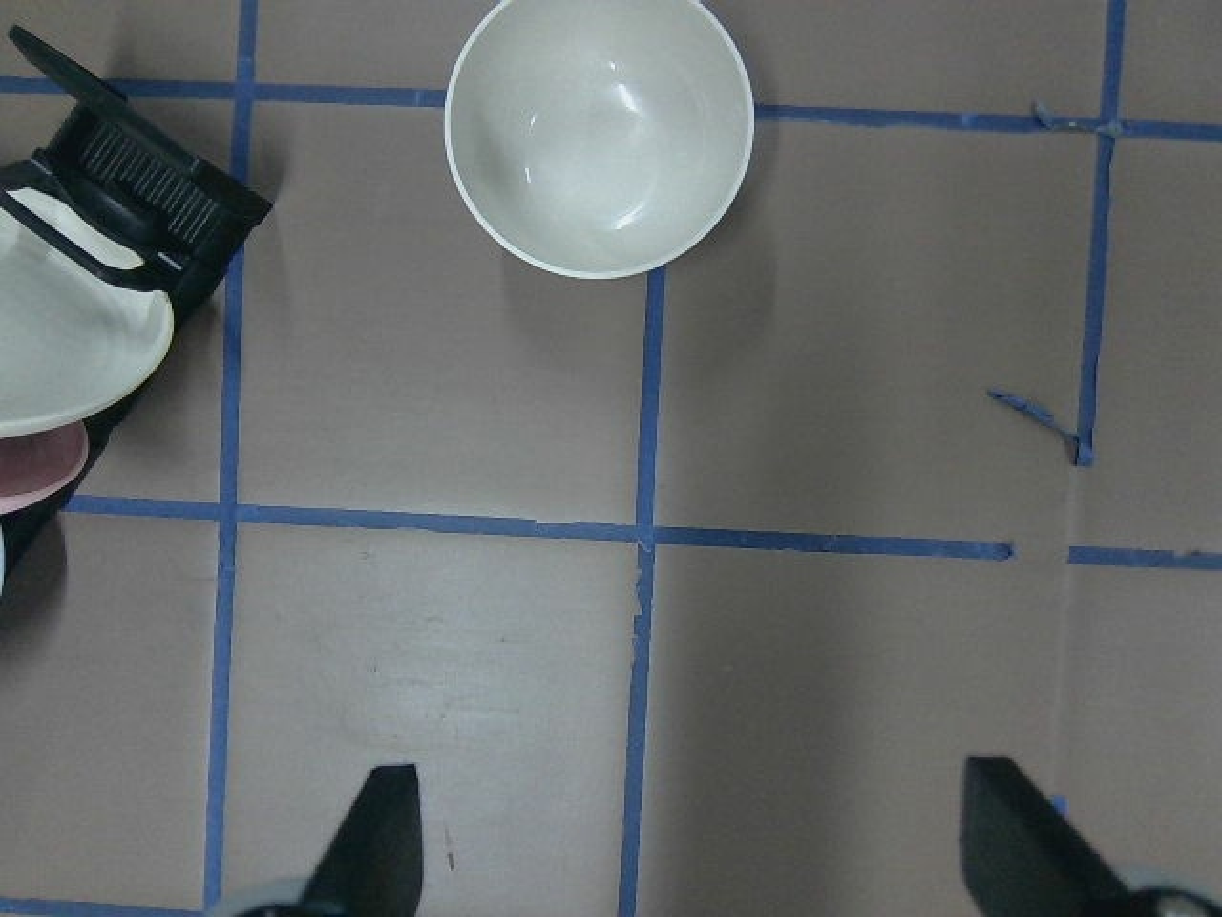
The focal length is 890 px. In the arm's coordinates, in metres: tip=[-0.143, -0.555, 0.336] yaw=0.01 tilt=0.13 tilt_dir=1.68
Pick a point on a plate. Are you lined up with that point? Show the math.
Plate: at (83, 339)
Going straight down, the gripper lands at: (651, 574)
Offset right in the picture ≈ -0.294 m
Offset up in the picture ≈ 0.131 m
Picture right, in the arm's axes = (cos(yaw), sin(yaw)) = (cos(0.01), sin(0.01)) = (1.000, 0.010)
Picture up, in the arm's axes = (-sin(yaw), cos(yaw)) = (-0.010, 1.000)
Move = offset right × picture right + offset up × picture up = -0.294 × (1.000, 0.010) + 0.131 × (-0.010, 1.000) = (-0.295, 0.128) m
New position = tip + move = (-0.143, -0.555) + (-0.295, 0.128) = (-0.438, -0.427) m
Length of the move = √((-0.295)² + 0.128²) = 0.322 m
Lined up (within 0.02 m)? 0.322 ≥ 0.02, so no
